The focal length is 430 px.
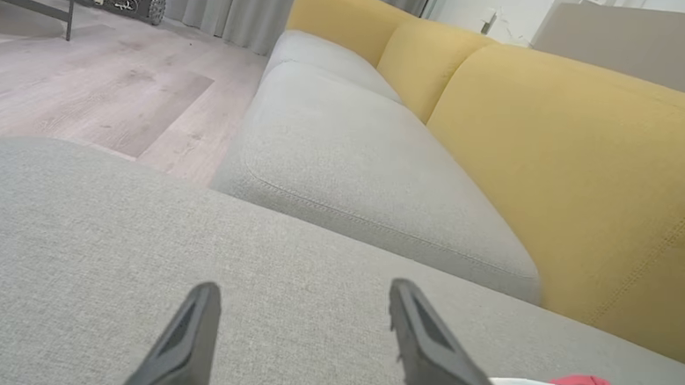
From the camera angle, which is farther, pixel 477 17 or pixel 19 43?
pixel 477 17

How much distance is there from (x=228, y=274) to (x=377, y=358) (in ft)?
0.406

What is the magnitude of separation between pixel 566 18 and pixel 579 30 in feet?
0.423

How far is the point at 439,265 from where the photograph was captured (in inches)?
26.07

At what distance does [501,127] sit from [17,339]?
44.77 inches

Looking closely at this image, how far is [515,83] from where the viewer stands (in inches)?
46.86

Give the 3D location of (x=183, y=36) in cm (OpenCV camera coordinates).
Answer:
(-109.1, -106.3, 301.9)

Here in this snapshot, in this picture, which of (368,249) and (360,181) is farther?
(360,181)

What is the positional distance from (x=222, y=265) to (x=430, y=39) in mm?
1892

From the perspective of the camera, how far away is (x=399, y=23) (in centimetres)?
274.2

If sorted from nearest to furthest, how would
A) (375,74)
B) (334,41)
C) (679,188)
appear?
(679,188)
(375,74)
(334,41)

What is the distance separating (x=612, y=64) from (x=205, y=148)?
1.282m

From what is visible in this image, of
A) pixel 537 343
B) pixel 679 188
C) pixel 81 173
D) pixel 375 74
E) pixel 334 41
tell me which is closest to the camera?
pixel 81 173

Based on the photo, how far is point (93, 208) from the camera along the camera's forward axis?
0.322 m

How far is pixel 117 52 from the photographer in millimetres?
2082

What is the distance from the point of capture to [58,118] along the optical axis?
1.241m

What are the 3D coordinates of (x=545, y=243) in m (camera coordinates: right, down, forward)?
(0.375, 0.097, 0.826)

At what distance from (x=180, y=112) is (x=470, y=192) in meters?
1.228

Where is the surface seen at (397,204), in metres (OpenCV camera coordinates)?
(0.084, 0.020, 0.682)

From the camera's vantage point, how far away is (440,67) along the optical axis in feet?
5.741

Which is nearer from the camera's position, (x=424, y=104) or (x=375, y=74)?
(x=424, y=104)

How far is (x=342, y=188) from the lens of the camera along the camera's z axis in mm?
657

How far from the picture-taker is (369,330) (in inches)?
12.33
